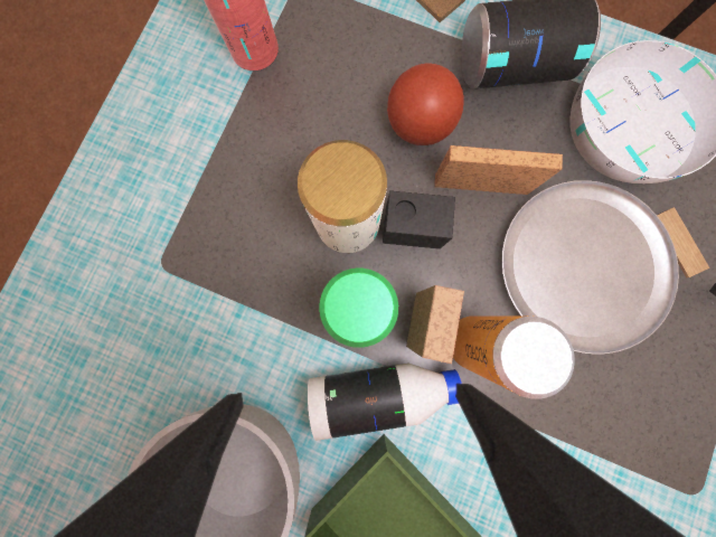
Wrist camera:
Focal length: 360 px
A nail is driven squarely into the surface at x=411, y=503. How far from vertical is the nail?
0 degrees.
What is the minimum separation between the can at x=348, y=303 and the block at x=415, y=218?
47 millimetres.
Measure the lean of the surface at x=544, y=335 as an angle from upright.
90 degrees.
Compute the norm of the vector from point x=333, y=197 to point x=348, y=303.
78 millimetres.
